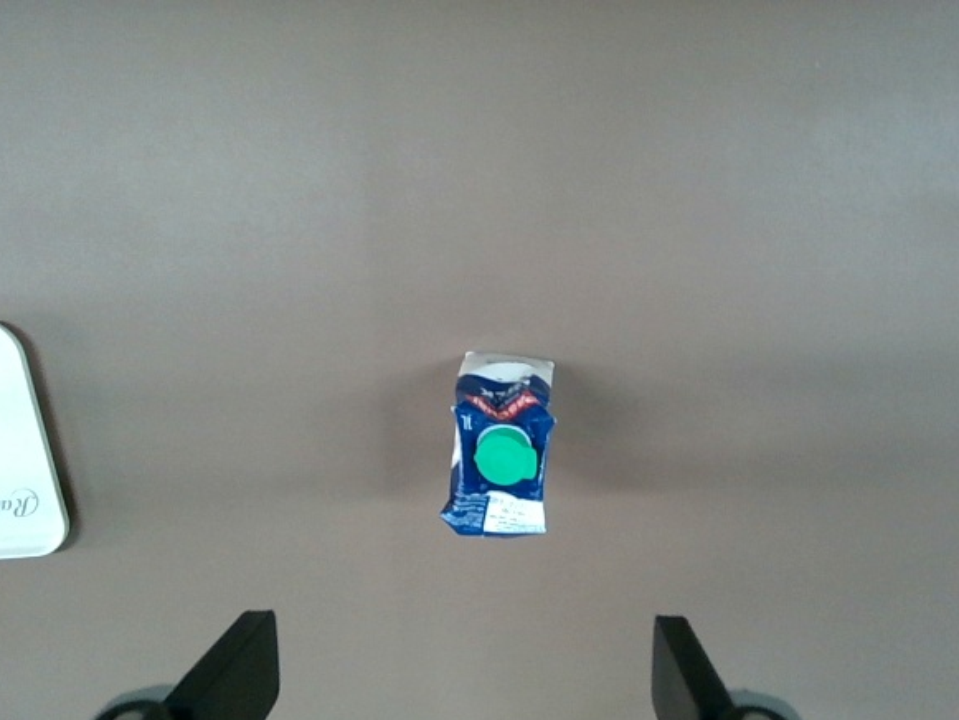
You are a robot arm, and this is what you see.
Quick one: lateral offset from the jaws to the green cap? Reply in plain English.
0.7 cm right to line up with the green cap.
Determine the axial distance between the fingertips and the green cap. Reply in plain English.
19.4 cm along the approach axis.
